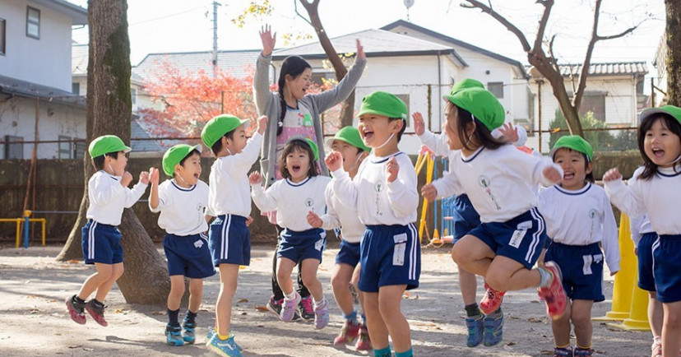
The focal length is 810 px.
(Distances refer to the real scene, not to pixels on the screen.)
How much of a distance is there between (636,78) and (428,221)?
82.1ft

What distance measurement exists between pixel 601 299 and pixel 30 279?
8.30 meters

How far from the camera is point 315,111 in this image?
7.20 meters

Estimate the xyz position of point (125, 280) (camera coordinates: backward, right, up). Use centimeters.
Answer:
(-792, -212, -101)

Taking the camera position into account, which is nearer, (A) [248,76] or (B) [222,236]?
(B) [222,236]

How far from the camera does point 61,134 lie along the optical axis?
2702 centimetres

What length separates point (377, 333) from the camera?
488cm

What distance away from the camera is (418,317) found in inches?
291

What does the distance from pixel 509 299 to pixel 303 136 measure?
3.19 meters

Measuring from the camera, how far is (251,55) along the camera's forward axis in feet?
175

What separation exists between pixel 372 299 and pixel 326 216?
1.09 m

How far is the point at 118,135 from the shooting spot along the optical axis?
1004cm

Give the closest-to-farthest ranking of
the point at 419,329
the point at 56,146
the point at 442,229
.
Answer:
the point at 419,329 → the point at 442,229 → the point at 56,146

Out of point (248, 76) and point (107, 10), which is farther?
point (248, 76)

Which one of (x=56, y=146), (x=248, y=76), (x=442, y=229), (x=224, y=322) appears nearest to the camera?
(x=224, y=322)

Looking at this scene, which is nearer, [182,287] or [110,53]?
[182,287]

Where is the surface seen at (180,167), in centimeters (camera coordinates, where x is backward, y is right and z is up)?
(-655, -130, 9)

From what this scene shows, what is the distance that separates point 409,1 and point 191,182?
3109cm

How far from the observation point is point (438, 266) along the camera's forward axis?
515 inches

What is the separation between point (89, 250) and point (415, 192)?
330 cm

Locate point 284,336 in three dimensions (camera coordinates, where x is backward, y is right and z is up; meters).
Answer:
(-6.40, -0.44, -1.25)

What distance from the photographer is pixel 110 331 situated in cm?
667

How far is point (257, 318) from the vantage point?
7336mm
